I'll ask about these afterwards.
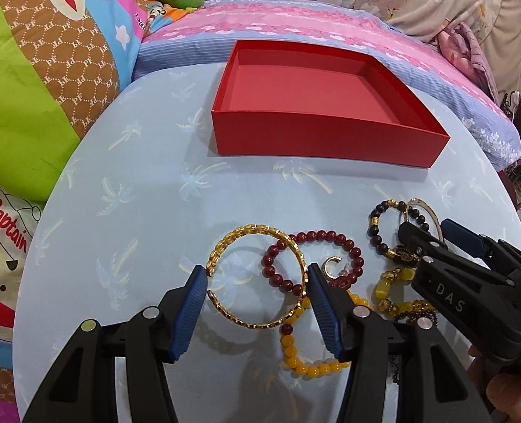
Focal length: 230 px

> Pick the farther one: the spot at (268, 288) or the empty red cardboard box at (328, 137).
empty red cardboard box at (328, 137)
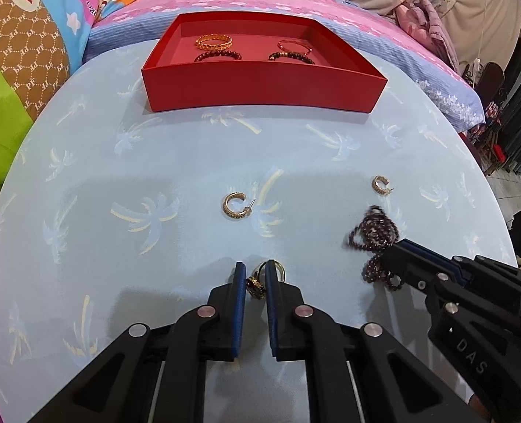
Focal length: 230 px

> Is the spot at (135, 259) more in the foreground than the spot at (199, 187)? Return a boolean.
True
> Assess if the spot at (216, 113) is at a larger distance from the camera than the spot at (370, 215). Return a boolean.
True
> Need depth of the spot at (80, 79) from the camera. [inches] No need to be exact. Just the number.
9
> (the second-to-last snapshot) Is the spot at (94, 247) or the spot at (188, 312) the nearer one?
spot at (188, 312)
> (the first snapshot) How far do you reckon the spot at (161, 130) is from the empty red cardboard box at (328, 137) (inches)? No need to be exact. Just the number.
7
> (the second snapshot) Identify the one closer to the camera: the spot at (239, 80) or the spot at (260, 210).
spot at (260, 210)
